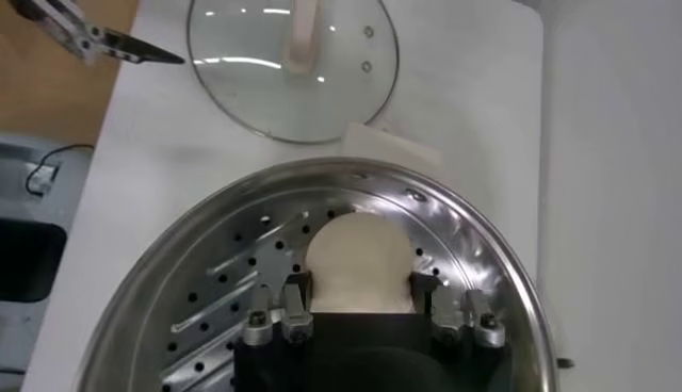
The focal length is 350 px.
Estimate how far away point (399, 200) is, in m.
0.27
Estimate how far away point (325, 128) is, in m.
0.46
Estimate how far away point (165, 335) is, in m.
0.24
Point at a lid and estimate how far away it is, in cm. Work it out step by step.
Pixel: (299, 107)
Endpoints: (196, 71), (396, 71)
Span in the image = 396 - 196 = 200 px
Actual span: about 26.8 cm
Depth = focal length * actual span / span in the image = 350 * 26.8 / 200 = 46.9 cm
